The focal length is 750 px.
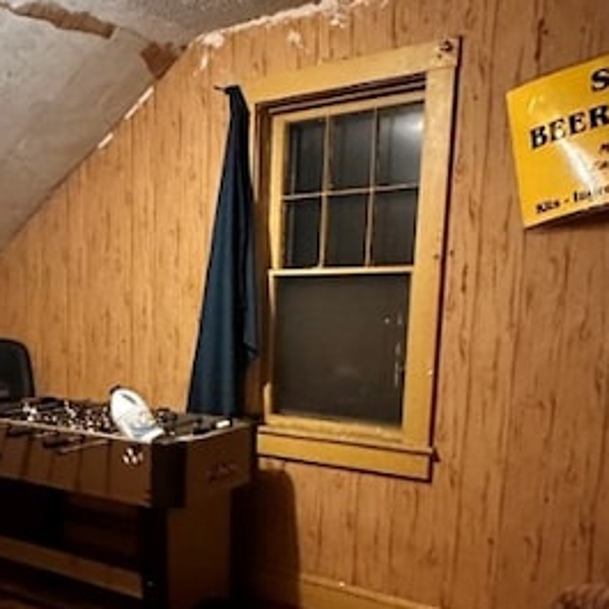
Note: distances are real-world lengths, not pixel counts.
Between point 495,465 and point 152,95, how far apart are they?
2.24 m

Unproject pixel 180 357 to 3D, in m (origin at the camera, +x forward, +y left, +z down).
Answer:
(3.45, 0.59, 0.26)

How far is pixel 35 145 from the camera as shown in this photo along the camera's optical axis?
3592mm

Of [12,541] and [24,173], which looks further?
[24,173]

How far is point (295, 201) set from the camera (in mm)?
3374

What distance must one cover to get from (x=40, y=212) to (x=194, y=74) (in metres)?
1.14

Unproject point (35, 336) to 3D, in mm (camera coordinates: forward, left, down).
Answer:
(3976, 1499, 177)

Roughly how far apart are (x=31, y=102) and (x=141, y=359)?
1.26m

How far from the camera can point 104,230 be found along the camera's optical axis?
3733 millimetres

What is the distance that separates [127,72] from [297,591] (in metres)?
2.44

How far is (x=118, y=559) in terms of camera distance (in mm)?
3022

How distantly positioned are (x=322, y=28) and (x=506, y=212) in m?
1.05

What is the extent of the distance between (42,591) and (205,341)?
1339mm

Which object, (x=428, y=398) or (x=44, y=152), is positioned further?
(x=44, y=152)

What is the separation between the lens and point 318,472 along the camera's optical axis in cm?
313

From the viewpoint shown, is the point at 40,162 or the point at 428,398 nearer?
the point at 428,398

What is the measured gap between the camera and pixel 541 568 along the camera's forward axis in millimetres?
2713

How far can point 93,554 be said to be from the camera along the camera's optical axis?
3022 mm

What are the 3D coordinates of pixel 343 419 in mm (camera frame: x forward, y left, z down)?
(3205, -146, 501)

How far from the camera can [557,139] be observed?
2758mm

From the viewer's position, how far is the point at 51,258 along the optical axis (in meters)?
3.92
